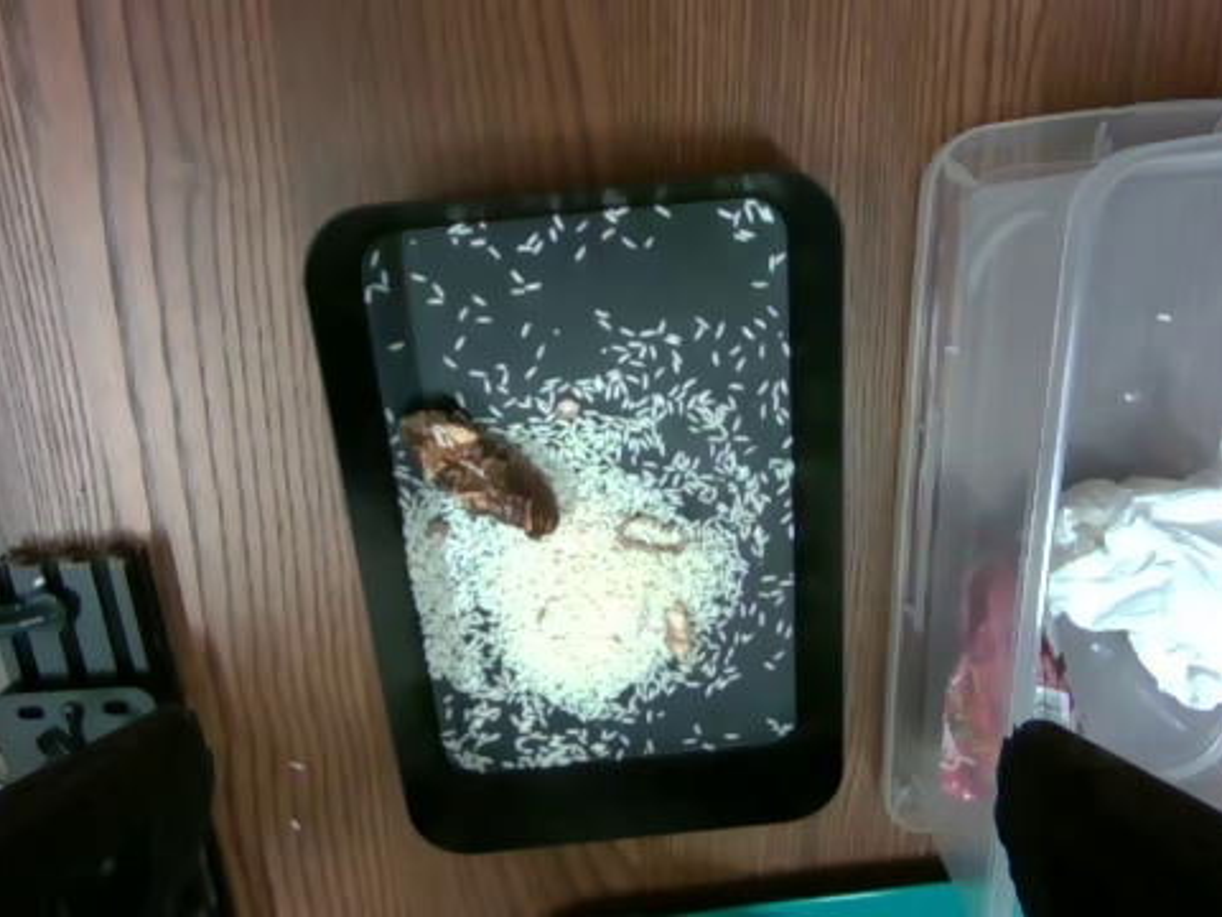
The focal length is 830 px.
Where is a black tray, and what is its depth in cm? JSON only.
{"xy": [754, 780], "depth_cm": 39.4}
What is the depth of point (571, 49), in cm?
29.9
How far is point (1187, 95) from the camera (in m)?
0.315
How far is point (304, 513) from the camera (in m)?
0.348
